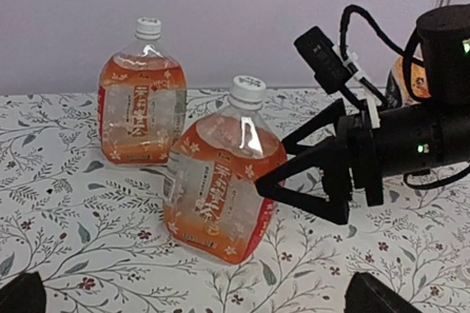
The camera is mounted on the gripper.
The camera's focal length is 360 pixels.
If the photo is trimmed a little at a time from the top, which of the bottle near (216, 214) or the cap near (247, 91) gets cut off first?
A. the bottle
B. the cap
B.
Scanning this photo from top to bottom, which do you reach first, the bottle near (216, 214) or the cap near (247, 91)?
A. the cap
B. the bottle
A.
